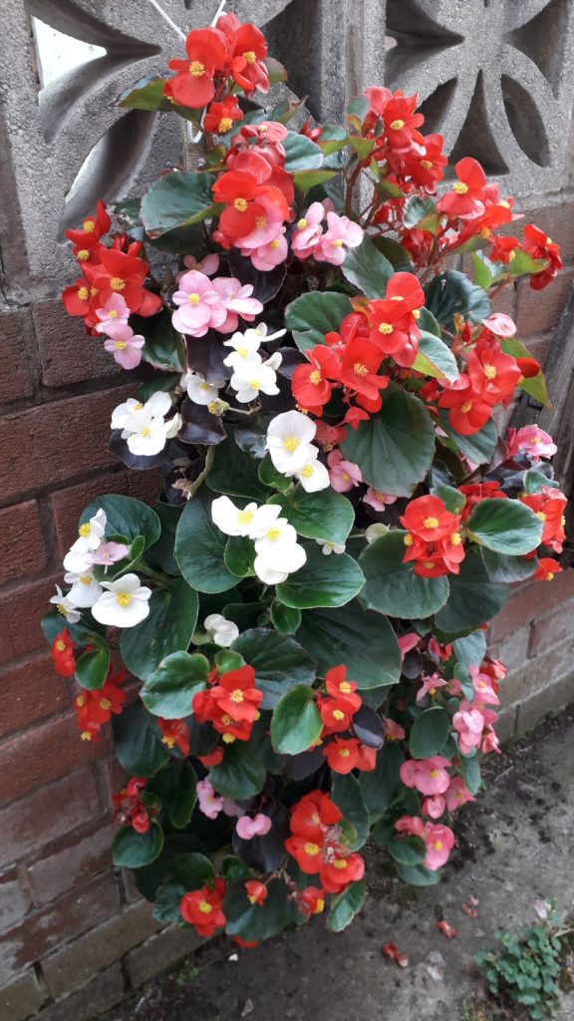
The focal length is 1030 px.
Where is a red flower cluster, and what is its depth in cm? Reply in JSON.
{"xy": [108, 272], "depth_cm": 80.0}
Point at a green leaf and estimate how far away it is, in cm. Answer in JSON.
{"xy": [394, 444], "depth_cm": 83.6}
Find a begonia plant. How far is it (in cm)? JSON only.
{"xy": [302, 494], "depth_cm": 84.1}
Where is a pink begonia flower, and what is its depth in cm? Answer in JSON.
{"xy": [197, 305], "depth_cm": 79.4}
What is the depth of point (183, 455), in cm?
88.8
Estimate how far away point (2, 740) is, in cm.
108.8
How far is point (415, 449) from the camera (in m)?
0.827
